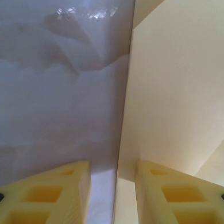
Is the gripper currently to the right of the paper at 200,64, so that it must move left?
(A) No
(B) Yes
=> (A) No
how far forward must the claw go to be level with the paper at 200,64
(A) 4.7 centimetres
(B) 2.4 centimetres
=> (B) 2.4 centimetres
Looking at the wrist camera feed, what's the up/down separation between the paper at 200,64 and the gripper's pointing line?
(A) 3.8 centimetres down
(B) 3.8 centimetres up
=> (B) 3.8 centimetres up
